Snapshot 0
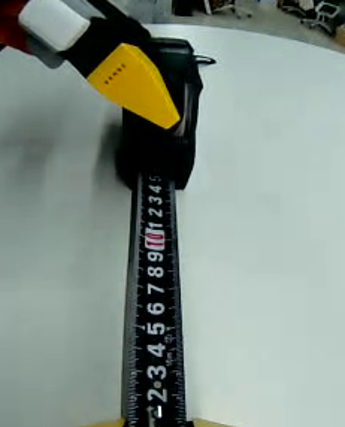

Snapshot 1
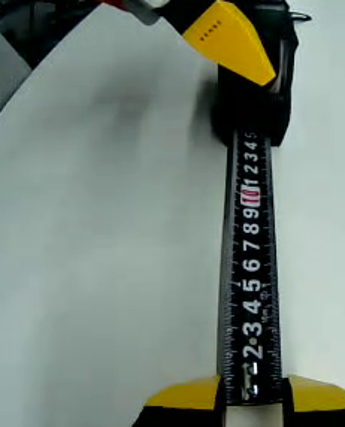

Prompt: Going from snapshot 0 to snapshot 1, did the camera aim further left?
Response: Yes.

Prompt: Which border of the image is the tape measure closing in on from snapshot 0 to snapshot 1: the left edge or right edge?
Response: Right edge.

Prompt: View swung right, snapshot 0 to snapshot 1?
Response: No.

